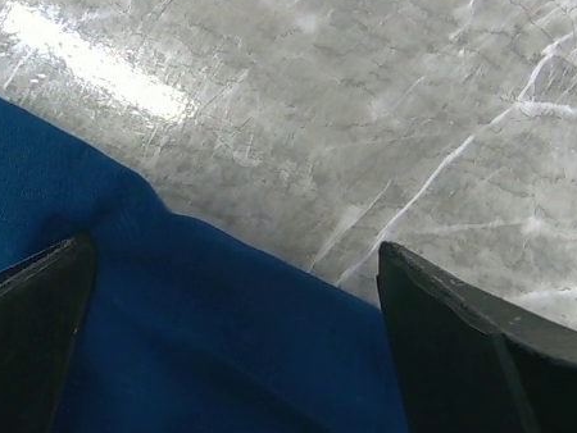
Compute the depth of the point at (137,327) in camera coordinates.
=> About 156 mm
Estimate how far from the lens the point at (260,48) is.
=> About 159 mm
Tell me how far it is between the point at (285,295) and the point at (169,27).
=> About 93 mm
What's the z-distance of the point at (285,295) from the camera?
=> About 167 mm
The point at (459,427) from the point at (318,127), distance?
=> About 101 mm
Looking from the camera, how much further away is the point at (169,27) than the point at (459,427)?
=> About 57 mm
